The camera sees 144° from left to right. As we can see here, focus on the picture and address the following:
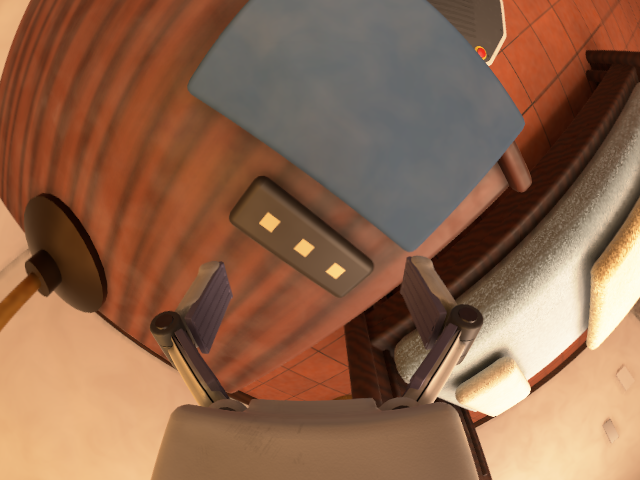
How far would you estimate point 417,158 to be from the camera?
0.163 m

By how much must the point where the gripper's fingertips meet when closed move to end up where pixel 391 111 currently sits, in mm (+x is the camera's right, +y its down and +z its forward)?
(49, -104, 13)

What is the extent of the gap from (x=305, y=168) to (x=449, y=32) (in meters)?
0.145

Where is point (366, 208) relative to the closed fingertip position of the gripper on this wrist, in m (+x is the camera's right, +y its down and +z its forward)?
(0.036, -0.043, 0.045)

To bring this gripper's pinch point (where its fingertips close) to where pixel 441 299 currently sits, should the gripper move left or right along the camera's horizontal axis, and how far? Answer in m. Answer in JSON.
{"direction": "right", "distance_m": 0.054}

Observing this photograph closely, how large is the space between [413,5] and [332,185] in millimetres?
144

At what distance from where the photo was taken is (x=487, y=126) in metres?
0.149

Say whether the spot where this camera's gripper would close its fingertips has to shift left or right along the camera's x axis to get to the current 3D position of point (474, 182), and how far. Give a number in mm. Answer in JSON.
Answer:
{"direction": "right", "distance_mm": 123}

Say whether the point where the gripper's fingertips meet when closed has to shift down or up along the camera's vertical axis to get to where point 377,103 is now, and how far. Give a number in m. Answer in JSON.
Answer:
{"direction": "up", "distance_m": 0.108}

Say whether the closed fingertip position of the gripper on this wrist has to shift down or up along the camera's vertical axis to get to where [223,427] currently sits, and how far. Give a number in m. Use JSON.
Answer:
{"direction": "down", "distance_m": 0.021}

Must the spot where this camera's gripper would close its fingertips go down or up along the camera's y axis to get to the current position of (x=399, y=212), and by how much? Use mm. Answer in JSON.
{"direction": "up", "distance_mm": 41}

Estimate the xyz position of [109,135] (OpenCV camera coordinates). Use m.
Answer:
(-0.198, -0.098, 0.167)

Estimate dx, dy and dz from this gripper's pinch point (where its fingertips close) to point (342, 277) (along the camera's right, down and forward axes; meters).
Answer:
(0.022, 0.013, 0.086)

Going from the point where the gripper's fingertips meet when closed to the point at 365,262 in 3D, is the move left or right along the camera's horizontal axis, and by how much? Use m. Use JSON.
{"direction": "right", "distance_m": 0.042}

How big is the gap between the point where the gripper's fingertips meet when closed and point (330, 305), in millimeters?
135

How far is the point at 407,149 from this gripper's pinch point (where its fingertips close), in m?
0.106

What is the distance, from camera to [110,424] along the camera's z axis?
0.848m

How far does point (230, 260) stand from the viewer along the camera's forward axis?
232 mm

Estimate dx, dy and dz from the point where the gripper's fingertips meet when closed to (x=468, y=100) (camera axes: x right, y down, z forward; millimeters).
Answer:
(108, -120, 6)

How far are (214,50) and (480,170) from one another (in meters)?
0.210
